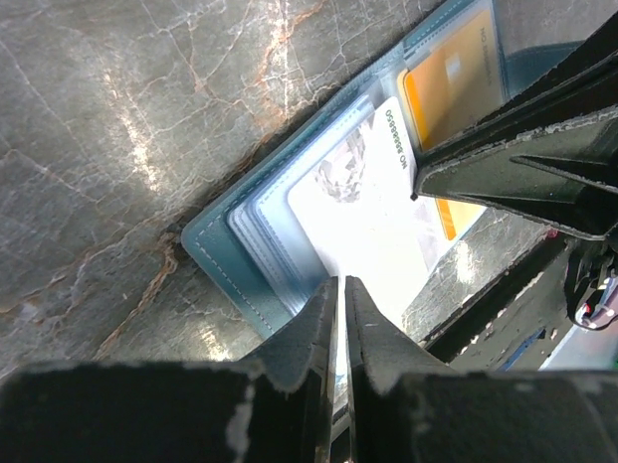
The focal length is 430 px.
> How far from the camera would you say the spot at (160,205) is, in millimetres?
115 mm.
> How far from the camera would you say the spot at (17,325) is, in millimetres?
103 mm.
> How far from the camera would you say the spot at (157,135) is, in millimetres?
110 mm.
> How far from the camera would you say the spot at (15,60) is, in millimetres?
89 mm.
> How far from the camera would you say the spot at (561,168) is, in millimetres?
147 mm.
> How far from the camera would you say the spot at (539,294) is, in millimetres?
323 mm.
